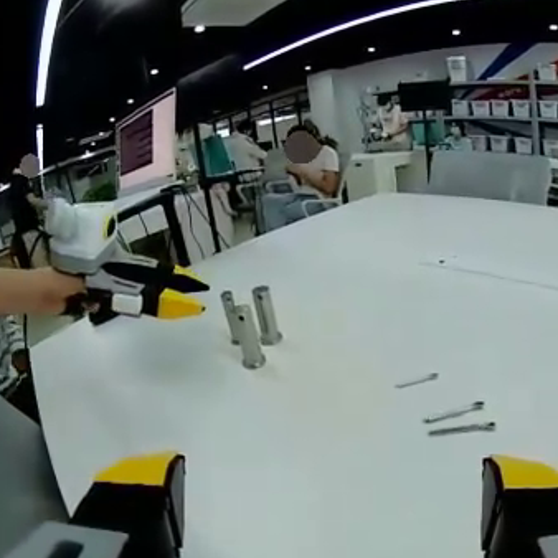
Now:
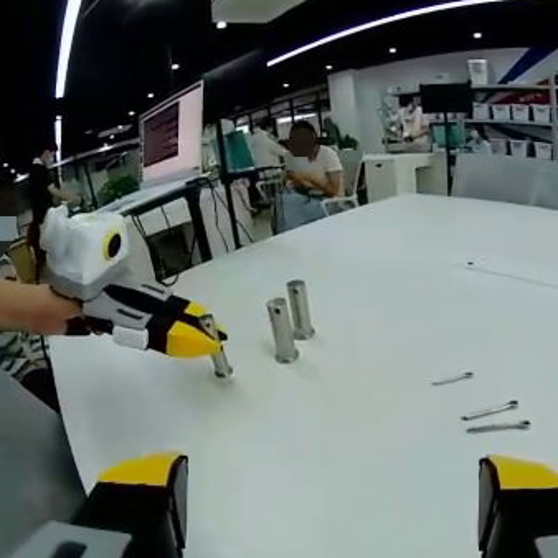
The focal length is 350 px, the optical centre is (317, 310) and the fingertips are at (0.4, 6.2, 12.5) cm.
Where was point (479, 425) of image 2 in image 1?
[442, 427]
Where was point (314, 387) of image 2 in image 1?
[284, 390]
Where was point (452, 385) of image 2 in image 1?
[417, 386]
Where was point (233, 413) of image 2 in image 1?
[210, 415]
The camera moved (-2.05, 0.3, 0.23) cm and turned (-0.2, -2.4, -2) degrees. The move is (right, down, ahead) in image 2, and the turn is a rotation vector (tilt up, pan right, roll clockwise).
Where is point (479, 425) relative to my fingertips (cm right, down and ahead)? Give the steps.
In image 1: (442, 427)
Lens distortion: too large to triangulate
Depth ≈ 24.0 cm
Right of the camera ≈ 12.6 cm
Down from the camera ≈ 8.9 cm
From the fingertips = (right, down, depth) − fingertips = (12.6, 8.9, 24.0) − (0.4, 6.2, 12.5) = (12.2, 2.7, 11.5) cm
Between the fingers? no
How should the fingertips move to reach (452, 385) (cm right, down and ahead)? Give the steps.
In image 1: (417, 386)
Lens distortion: too large to triangulate
Depth ≈ 28.7 cm
Right of the camera ≈ 11.9 cm
Down from the camera ≈ 6.6 cm
From the fingertips = (right, down, depth) − fingertips = (11.9, 6.6, 28.7) − (0.4, 6.2, 12.5) = (11.5, 0.4, 16.2) cm
Between the fingers? no
